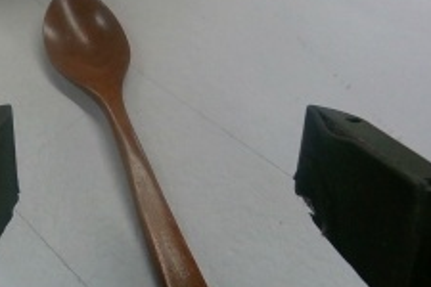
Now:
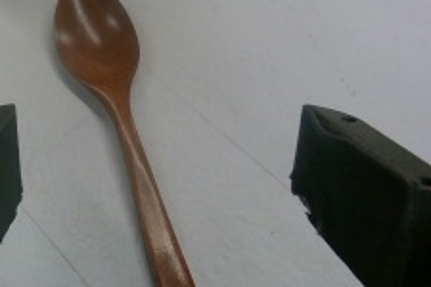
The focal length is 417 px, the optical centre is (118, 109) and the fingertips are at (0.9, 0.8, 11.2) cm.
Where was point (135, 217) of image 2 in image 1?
[133, 211]
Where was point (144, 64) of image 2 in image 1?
[135, 66]
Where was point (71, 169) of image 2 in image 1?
[64, 166]
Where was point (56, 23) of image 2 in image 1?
[46, 30]
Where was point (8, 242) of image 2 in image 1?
[2, 242]
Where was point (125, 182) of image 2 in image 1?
[121, 177]
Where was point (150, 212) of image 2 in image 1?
[150, 206]
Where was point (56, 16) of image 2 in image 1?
[45, 24]
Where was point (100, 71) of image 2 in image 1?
[92, 73]
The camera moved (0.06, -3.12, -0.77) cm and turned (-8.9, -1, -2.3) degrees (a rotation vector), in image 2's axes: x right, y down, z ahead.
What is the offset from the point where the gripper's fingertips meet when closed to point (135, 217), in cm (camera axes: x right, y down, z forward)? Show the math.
Same point in image 1: (133, 211)
Lens distortion: small
Without the rotation = (133, 211) rotated by (8.9, 1, 2.3) degrees = (137, 145)
Shift in y = 145 - 217 = -72 px
Pixels from centre = 145 - 109 = 36 px
Depth = (focal length * move down - pixels from centre * move ahead) / shift = (417 * (-3.12) - 36 * (-0.77)) / (-72) = (-1301.04 - (-27.72)) / (-72) = -1273.32 / (-72) = 17.7 cm
Right of the camera = (x - centre x) * depth / focal length = (135 - 118) * 17.7 / 417 = 0.7 cm
Down from the camera = (y - centre y) * depth / focal length = (217 - 109) * 17.7 / 417 = 4.6 cm
From the fingertips = (right, down, depth) - fingertips = (0.7, 4.6, 17.7) - (0.9, 0.8, 11.2) = (-0.2, 3.8, 6.5) cm
If I closed now, would that point be between the fingertips? no
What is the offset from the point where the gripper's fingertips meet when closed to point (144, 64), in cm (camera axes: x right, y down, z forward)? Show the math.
Same point in image 1: (135, 66)
Lens distortion: small
Without the rotation = (135, 66) rotated by (8.9, 1, 2.3) degrees = (146, 0)
Shift in y = 0 - 64 = -64 px
Pixels from centre = 0 - 109 = -109 px
Depth = (focal length * move down - pixels from centre * move ahead) / shift = (417 * (-3.12) - (-109) * (-0.77)) / (-64) = (-1301.04 - 83.93) / (-64) = -1384.97 / (-64) = 21.6 cm
Right of the camera = (x - centre x) * depth / focal length = (144 - 118) * 21.6 / 417 = 1.3 cm
Down from the camera = (y - centre y) * depth / focal length = (64 - 109) * 21.6 / 417 = -2.3 cm
From the fingertips = (right, down, depth) - fingertips = (1.3, -2.3, 21.6) - (0.9, 0.8, 11.2) = (0.4, -3.1, 10.4) cm
If I closed now, would that point be between the fingertips? no
